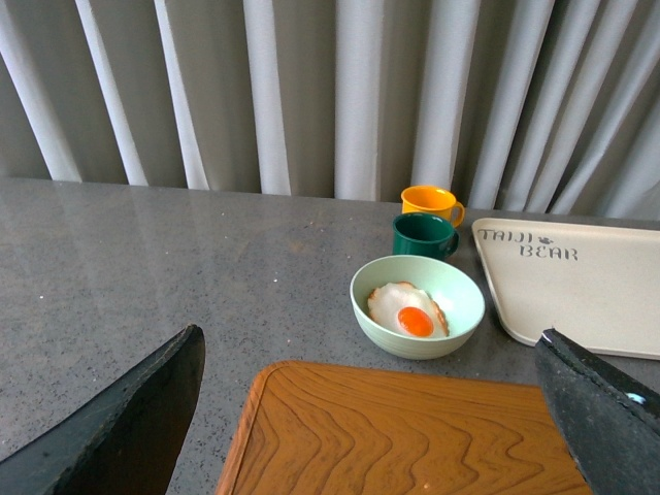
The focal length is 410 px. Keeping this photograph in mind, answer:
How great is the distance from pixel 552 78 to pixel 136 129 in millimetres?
636

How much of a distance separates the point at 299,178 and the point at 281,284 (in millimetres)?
264

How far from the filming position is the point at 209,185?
71.5 cm

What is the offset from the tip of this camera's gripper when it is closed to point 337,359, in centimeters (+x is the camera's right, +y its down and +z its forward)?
(-0.1, 8.1, 29.9)

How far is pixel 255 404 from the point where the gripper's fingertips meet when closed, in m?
0.27

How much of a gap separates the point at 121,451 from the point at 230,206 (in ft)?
2.09

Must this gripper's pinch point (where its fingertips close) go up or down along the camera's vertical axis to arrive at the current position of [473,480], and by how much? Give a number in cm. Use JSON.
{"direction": "down", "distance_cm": 14.1}

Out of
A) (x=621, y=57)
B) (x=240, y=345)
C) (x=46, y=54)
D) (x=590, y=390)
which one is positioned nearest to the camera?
(x=590, y=390)

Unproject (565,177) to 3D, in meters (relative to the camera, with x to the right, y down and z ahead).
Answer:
(0.386, -0.124, 0.667)

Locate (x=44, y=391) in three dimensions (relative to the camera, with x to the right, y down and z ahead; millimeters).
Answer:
(-255, 123, 364)

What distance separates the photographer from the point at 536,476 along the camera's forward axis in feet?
0.97

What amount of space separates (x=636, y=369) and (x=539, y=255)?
20.3 cm

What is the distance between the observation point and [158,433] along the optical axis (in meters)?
0.08

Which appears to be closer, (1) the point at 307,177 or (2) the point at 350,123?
(2) the point at 350,123

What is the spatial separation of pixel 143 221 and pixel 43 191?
24.5 cm

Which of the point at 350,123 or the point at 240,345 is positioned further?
the point at 350,123

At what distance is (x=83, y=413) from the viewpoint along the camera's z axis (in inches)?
2.70

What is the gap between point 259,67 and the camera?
0.59 m

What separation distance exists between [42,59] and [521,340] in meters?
0.78

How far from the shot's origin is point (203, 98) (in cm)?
62.9

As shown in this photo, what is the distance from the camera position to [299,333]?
0.43m

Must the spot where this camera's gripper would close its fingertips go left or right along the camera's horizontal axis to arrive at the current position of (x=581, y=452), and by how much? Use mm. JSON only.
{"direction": "right", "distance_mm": 43}

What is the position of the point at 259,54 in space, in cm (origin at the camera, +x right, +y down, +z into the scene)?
(-9.9, -28.1, 57.6)

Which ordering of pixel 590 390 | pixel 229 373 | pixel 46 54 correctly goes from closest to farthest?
pixel 590 390, pixel 229 373, pixel 46 54

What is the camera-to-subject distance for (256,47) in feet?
1.88

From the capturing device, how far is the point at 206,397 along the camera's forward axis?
360 mm

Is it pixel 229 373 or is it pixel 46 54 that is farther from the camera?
pixel 46 54
